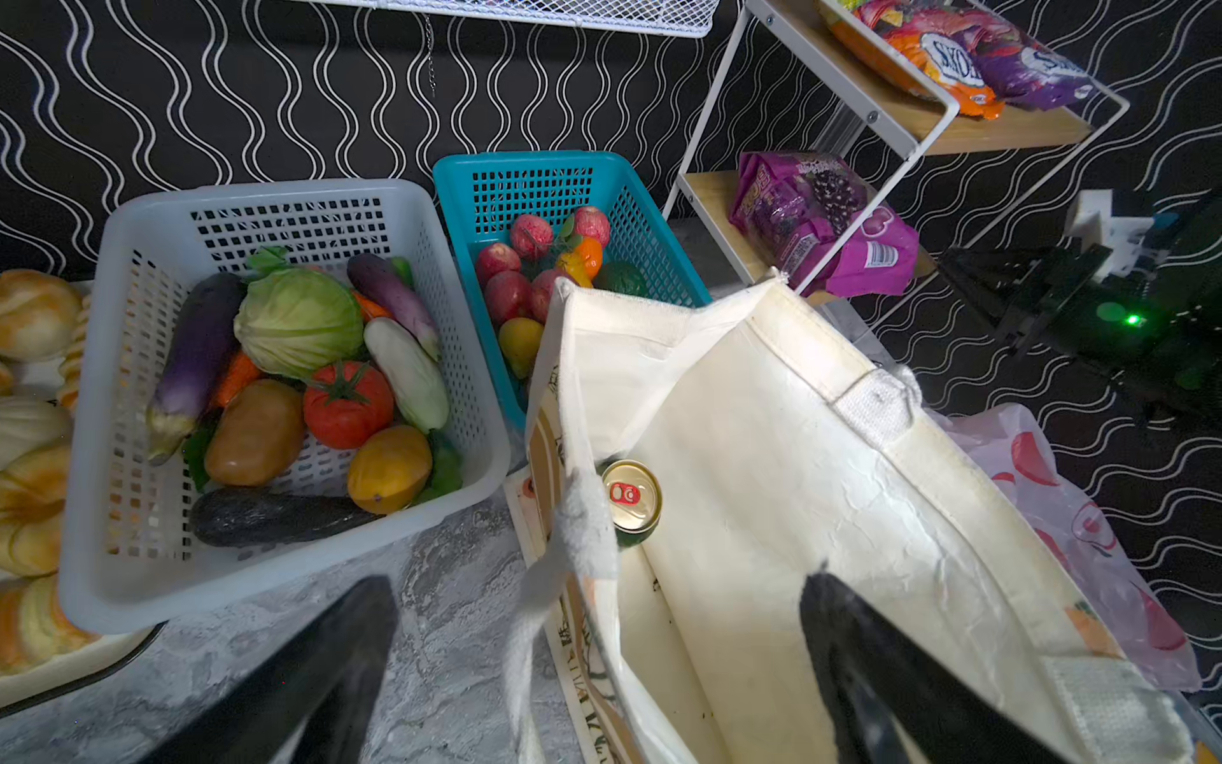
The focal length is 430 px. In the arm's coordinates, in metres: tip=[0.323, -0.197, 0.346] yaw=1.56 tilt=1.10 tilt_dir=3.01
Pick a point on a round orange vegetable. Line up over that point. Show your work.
Round orange vegetable: pixel (390, 466)
Spot straight below the gripper: (504, 666)
Error right in the image ≈ -0.109 m
Error up in the image ≈ 0.124 m
Image right, in the arm's axes = (cos(yaw), sin(yaw)) = (cos(1.56), sin(1.56)) = (0.011, 1.000)
Image up, in the arm's axes = (-sin(yaw), cos(yaw)) = (-1.000, 0.011)
Move = error right × image right + error up × image up = -0.109 × (0.011, 1.000) + 0.124 × (-1.000, 0.011) = (-0.125, -0.108) m
New position = tip + move = (0.323, -0.197) + (-0.125, -0.108) = (0.198, -0.305) m
Length of the move = √((-0.125)² + (-0.108)²) = 0.165 m
Lined up already (within 0.02 m)? 0.165 ≥ 0.02, so no
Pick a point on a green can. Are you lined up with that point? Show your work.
Green can: pixel (632, 503)
Spot straight below the gripper: (504, 666)
Error right in the image ≈ 0.082 m
Error up in the image ≈ 0.097 m
Image right, in the arm's axes = (cos(yaw), sin(yaw)) = (cos(1.56), sin(1.56)) = (0.011, 1.000)
Image up, in the arm's axes = (-sin(yaw), cos(yaw)) = (-1.000, 0.011)
Move = error right × image right + error up × image up = 0.082 × (0.011, 1.000) + 0.097 × (-1.000, 0.011) = (-0.096, 0.083) m
New position = tip + move = (0.323, -0.197) + (-0.096, 0.083) = (0.227, -0.114) m
Length of the move = √((-0.096)² + 0.083²) = 0.127 m
Lined up (within 0.02 m)? 0.127 ≥ 0.02, so no
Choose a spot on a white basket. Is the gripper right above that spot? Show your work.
White basket: pixel (132, 581)
Spot straight below the gripper: (504, 666)
Error right in the image ≈ -0.241 m
Error up in the image ≈ 0.040 m
Image right, in the arm's axes = (cos(yaw), sin(yaw)) = (cos(1.56), sin(1.56)) = (0.011, 1.000)
Image up, in the arm's axes = (-sin(yaw), cos(yaw)) = (-1.000, 0.011)
Move = error right × image right + error up × image up = -0.241 × (0.011, 1.000) + 0.040 × (-1.000, 0.011) = (-0.043, -0.241) m
New position = tip + move = (0.323, -0.197) + (-0.043, -0.241) = (0.280, -0.438) m
Length of the move = √((-0.043)² + (-0.241)²) = 0.245 m
Lined up (within 0.02 m)? 0.245 ≥ 0.02, so no
